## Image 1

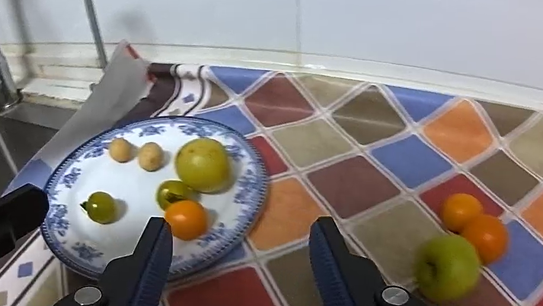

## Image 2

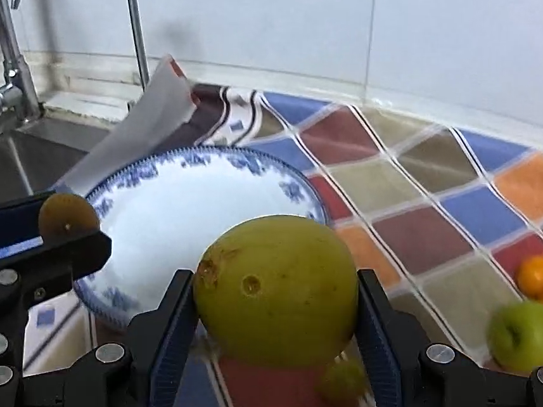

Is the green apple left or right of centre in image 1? Right.
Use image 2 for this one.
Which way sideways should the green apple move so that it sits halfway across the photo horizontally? Left.
